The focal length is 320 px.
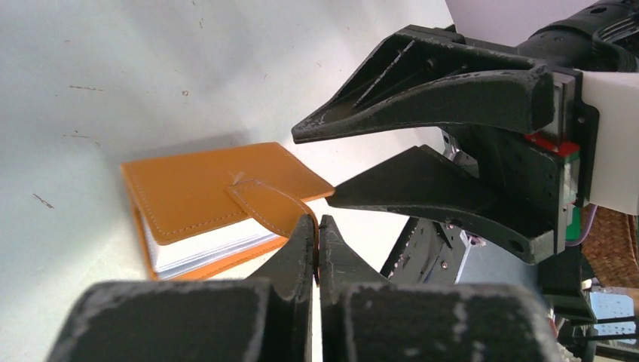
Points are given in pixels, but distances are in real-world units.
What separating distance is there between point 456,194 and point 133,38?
0.22m

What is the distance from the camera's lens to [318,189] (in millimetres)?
193

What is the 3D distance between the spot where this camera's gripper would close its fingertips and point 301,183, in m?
0.05

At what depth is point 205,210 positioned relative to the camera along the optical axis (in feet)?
0.52

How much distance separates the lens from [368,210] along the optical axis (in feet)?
0.65

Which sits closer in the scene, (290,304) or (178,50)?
(290,304)

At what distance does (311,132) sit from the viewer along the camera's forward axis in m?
0.17

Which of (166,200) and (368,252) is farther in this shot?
(368,252)

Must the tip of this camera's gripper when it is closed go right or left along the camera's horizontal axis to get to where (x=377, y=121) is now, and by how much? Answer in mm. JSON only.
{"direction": "right", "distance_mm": 28}

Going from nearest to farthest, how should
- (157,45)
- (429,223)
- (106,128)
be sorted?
(106,128) → (157,45) → (429,223)

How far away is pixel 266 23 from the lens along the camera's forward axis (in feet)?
0.92

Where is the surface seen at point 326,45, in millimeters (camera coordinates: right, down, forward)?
(6, -140, 331)

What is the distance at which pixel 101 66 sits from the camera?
0.19 meters

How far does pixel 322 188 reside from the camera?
0.20m

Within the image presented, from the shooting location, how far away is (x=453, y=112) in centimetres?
12.9

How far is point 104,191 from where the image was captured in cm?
18.5

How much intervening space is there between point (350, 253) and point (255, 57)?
222mm

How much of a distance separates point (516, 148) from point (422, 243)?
0.29m

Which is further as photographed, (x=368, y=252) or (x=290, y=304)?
(x=368, y=252)

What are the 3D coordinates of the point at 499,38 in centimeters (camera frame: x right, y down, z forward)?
(34.4, -27.8, 62.0)

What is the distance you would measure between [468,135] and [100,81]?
0.21 m

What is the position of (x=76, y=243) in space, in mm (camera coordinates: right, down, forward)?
(-132, 33, 173)

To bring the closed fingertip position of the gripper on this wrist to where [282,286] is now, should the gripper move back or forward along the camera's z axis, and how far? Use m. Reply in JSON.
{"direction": "back", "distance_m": 0.077}

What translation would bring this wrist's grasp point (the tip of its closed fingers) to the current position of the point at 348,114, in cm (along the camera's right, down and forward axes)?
(1.5, -5.2, 1.6)

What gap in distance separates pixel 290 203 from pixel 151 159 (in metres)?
0.09

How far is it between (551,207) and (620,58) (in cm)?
6.9

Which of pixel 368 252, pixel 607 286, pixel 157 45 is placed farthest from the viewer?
pixel 607 286
